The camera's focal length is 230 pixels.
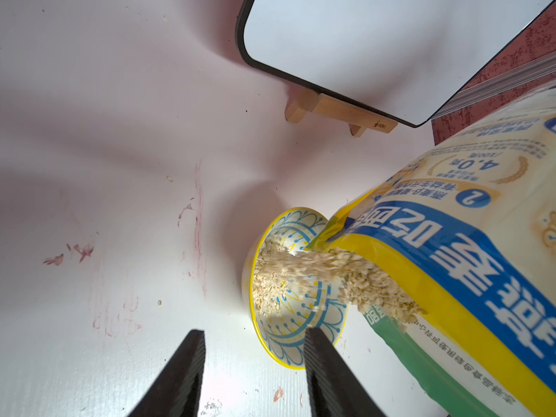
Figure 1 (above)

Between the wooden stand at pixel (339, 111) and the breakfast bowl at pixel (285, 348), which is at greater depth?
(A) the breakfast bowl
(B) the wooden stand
B
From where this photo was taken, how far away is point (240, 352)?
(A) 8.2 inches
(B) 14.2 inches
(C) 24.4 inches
A
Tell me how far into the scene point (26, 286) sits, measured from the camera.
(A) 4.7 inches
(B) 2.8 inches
A
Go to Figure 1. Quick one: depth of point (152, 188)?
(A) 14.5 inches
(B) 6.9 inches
B
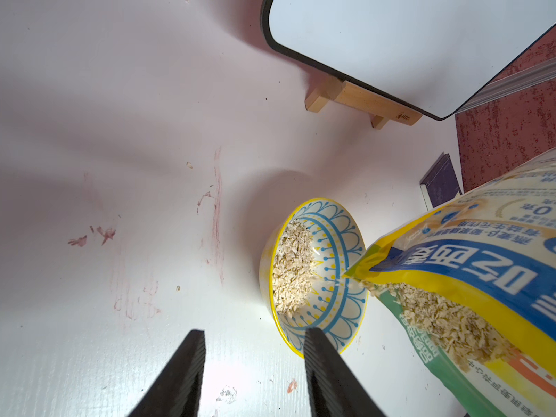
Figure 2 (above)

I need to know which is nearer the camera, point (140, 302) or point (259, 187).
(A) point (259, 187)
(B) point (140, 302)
B
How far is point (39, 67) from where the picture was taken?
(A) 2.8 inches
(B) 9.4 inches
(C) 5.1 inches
C
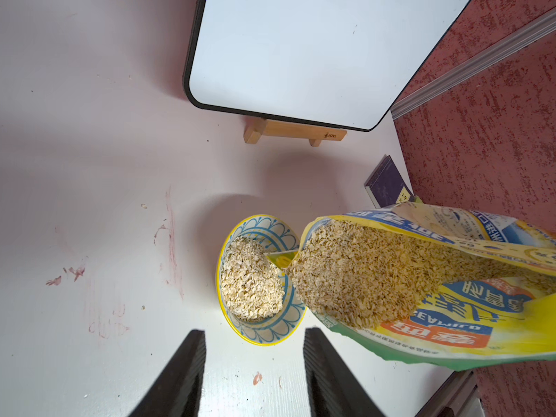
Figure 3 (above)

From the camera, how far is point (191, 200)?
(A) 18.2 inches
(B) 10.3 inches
B
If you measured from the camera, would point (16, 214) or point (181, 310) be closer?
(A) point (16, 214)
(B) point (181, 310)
A
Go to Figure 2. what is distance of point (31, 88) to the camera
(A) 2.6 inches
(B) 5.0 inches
B
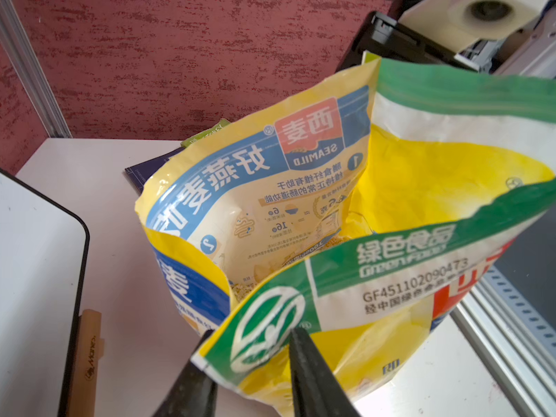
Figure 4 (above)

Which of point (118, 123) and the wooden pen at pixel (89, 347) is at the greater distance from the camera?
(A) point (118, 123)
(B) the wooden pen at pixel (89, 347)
A
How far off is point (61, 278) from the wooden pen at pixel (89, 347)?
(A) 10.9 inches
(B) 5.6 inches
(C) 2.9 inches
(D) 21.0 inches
C
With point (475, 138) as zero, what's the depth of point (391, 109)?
0.9 inches
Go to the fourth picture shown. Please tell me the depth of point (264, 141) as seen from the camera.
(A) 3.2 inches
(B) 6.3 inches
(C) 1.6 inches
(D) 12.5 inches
B
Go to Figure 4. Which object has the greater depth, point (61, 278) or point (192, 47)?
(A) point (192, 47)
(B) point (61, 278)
A
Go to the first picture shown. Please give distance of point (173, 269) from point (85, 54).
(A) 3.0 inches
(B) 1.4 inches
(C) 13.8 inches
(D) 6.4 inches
D
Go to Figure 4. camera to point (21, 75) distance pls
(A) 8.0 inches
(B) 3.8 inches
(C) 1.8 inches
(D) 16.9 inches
D
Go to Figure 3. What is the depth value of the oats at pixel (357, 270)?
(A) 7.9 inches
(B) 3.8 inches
A
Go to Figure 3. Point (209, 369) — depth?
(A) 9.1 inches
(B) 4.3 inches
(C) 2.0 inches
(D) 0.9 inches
A
